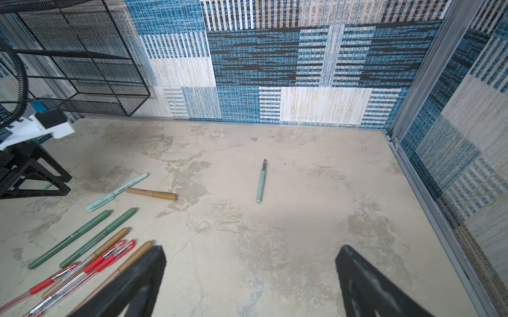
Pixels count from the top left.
how far sideways is the gold-brown pen at (124,231) from the tool tip
9.8in to the left
Along the approach direction, how far is the gold-brown pen at (124,231) past the fingertips?
About 7.7in
